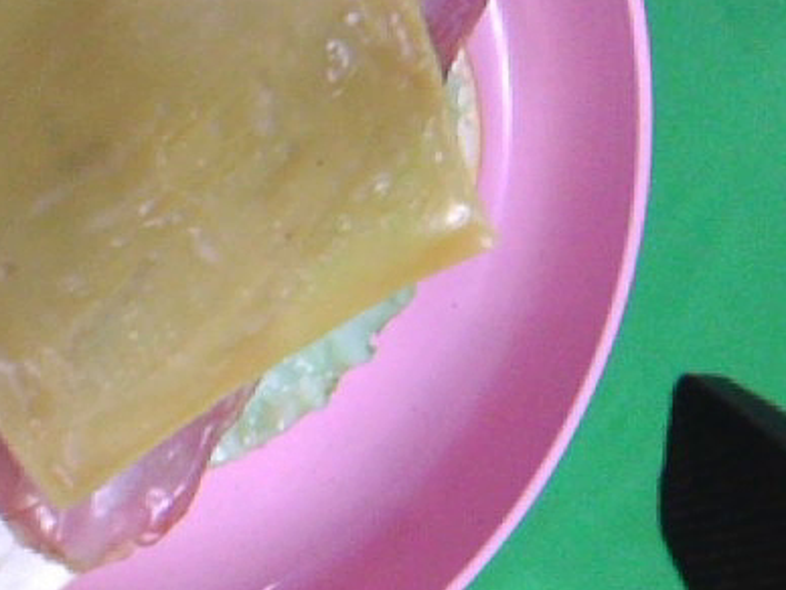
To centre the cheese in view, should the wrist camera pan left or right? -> left
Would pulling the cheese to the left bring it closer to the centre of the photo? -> no
